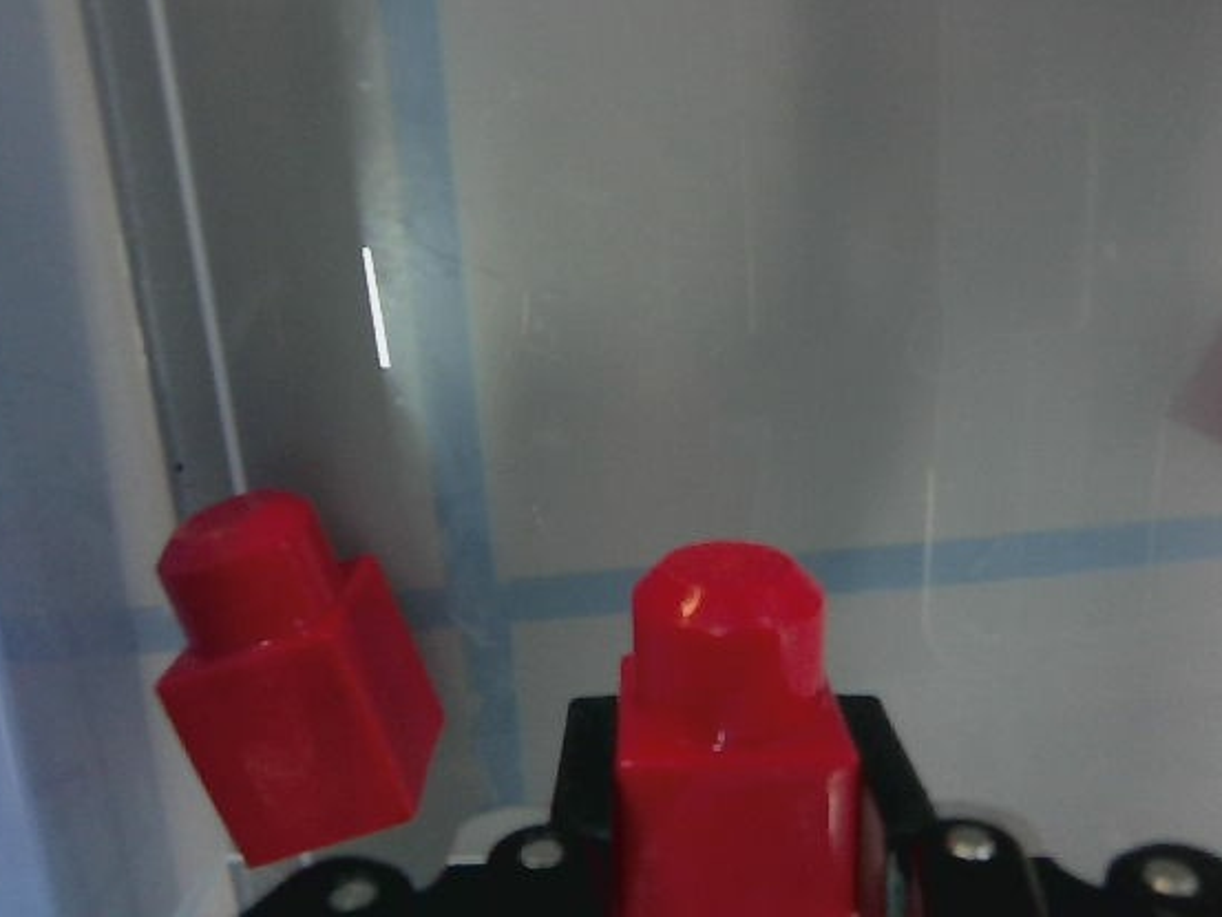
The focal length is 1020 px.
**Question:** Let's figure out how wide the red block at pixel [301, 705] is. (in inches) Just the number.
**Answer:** 1.6

